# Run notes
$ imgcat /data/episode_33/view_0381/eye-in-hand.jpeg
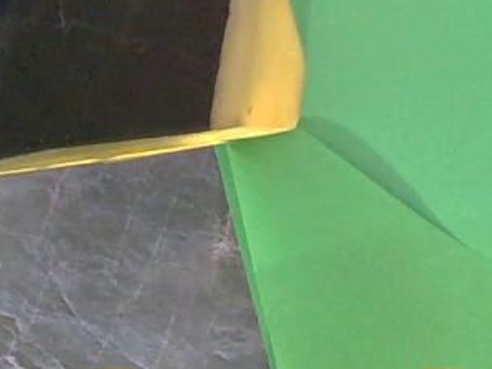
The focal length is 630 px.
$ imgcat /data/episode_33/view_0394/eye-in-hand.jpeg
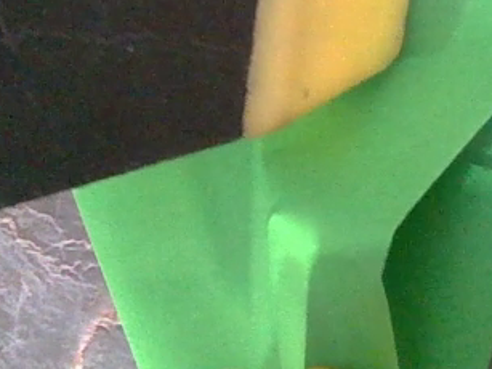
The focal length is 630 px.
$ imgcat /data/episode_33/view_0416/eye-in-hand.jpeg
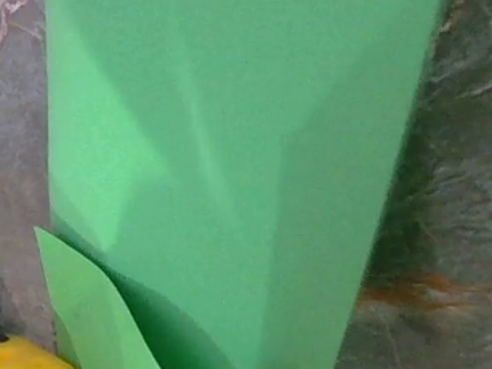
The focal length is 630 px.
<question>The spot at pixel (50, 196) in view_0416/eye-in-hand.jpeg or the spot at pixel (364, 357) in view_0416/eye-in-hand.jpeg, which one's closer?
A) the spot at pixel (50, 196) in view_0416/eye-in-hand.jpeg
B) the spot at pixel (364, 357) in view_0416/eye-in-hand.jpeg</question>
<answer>B</answer>
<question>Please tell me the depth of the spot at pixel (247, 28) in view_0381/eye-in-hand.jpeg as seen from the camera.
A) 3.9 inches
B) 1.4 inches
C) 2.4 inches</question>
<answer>A</answer>
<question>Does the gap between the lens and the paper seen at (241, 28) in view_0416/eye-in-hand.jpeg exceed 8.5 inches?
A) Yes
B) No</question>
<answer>B</answer>
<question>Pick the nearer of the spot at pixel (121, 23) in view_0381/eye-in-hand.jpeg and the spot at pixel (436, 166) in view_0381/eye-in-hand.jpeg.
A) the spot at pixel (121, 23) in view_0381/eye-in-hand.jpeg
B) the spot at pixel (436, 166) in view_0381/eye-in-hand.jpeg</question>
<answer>A</answer>
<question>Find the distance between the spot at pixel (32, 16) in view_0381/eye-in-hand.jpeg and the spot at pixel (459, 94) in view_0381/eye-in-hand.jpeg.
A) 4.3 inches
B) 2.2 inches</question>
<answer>A</answer>
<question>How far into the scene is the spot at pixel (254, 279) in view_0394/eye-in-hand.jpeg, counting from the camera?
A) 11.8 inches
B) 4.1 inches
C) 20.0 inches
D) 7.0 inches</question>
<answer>B</answer>
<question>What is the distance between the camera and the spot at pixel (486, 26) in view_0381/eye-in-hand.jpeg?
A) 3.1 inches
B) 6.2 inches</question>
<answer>B</answer>
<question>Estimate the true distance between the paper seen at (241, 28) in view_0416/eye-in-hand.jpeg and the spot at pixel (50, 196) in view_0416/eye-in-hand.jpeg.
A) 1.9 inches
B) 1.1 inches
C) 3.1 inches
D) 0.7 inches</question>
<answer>C</answer>
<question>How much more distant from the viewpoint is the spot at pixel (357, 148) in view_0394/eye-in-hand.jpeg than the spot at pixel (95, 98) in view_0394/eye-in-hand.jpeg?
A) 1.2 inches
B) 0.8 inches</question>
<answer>A</answer>
